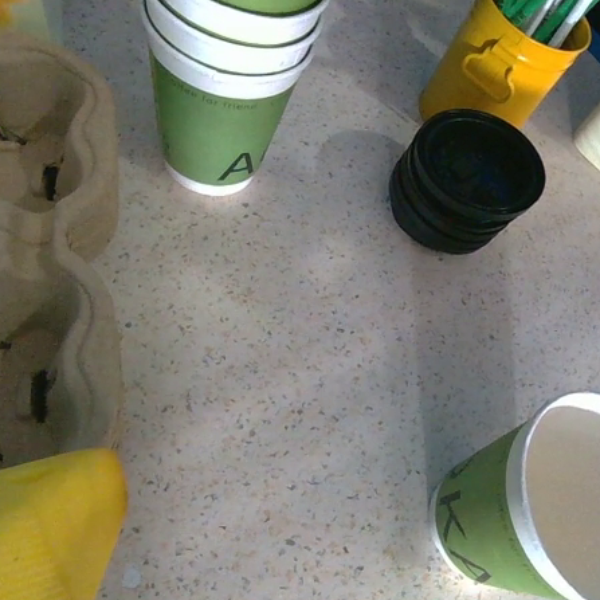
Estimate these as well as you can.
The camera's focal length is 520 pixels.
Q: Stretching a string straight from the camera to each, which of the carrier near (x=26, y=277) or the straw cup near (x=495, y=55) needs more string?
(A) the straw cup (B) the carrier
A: (A)
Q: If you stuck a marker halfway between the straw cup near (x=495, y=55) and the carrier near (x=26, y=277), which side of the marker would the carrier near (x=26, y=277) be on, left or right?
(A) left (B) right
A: (A)
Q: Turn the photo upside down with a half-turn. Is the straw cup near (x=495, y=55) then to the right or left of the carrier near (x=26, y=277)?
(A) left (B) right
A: (A)
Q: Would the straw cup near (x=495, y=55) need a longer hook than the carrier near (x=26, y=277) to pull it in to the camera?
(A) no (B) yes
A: (B)
